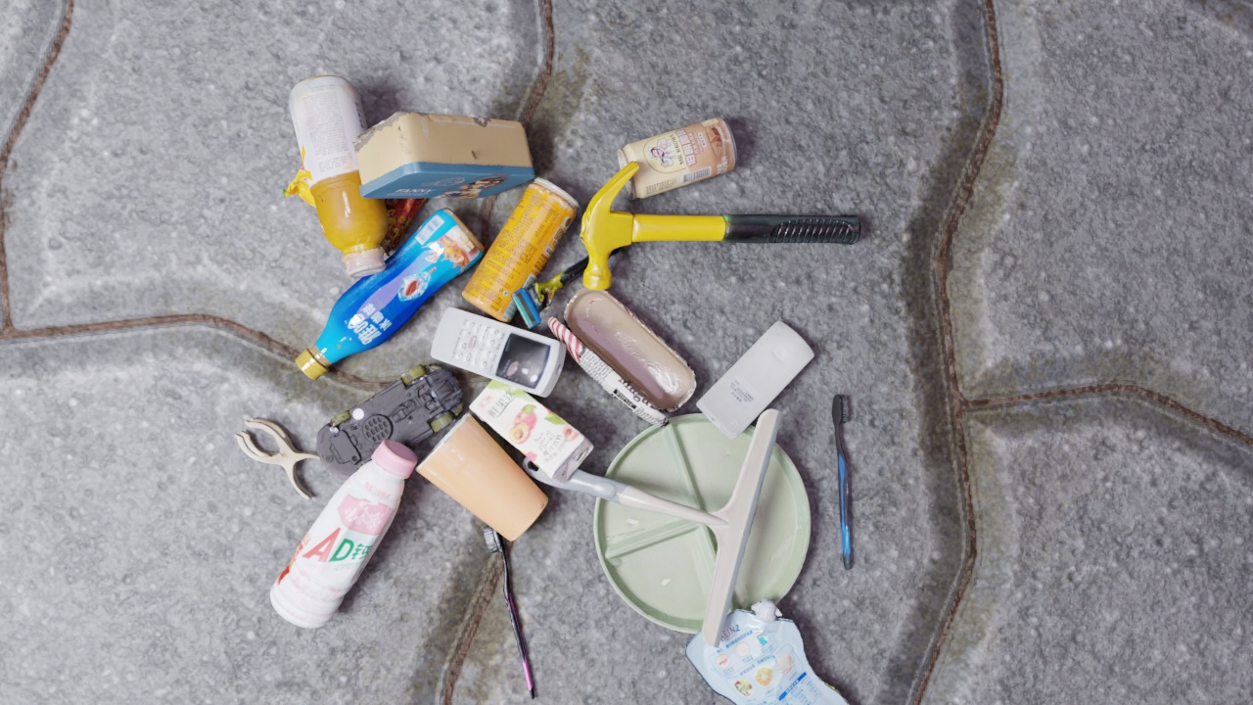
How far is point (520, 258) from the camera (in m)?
0.900
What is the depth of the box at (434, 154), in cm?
86.7
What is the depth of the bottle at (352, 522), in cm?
88.8
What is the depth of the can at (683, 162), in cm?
94.3
